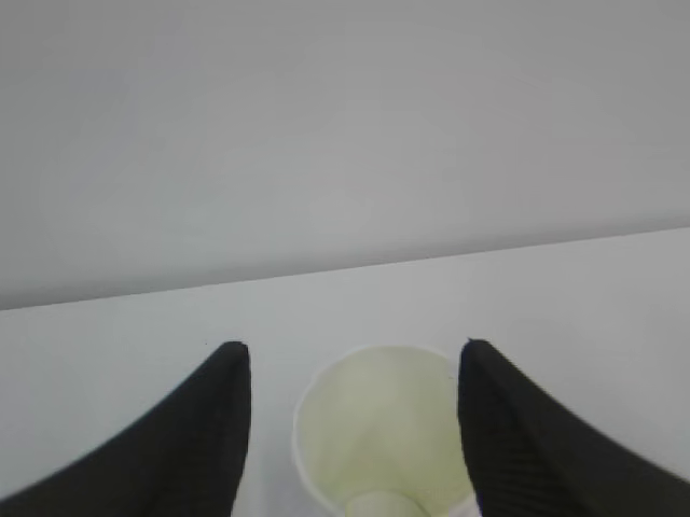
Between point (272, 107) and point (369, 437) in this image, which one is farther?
point (272, 107)

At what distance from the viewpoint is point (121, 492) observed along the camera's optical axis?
66mm

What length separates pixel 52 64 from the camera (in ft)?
1.13

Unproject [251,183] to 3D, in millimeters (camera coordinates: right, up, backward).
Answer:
(-76, 46, -429)

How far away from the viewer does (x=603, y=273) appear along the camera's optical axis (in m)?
0.48

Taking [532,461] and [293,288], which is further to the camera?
[293,288]

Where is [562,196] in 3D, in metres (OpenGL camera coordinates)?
(0.204, 0.042, -0.500)

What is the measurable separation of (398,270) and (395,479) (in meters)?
0.21

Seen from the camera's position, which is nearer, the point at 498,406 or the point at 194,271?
the point at 498,406

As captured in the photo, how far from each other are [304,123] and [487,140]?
0.512ft

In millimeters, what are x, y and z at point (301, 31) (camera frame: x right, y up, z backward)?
(-30, 142, -361)

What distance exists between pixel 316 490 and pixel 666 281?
40.0 centimetres

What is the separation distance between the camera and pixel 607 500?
0.06 meters

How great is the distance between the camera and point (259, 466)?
33.1cm

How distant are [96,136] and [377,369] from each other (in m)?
0.27

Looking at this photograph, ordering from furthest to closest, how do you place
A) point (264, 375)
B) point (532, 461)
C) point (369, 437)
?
1. point (264, 375)
2. point (369, 437)
3. point (532, 461)

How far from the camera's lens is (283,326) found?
1.397 ft

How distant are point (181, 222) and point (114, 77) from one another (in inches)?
4.99

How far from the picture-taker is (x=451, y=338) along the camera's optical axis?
1.358 ft

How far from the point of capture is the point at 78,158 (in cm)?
38.9

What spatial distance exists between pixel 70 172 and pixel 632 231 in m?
0.52

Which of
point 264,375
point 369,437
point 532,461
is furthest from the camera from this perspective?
point 264,375

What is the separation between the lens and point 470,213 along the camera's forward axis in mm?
492
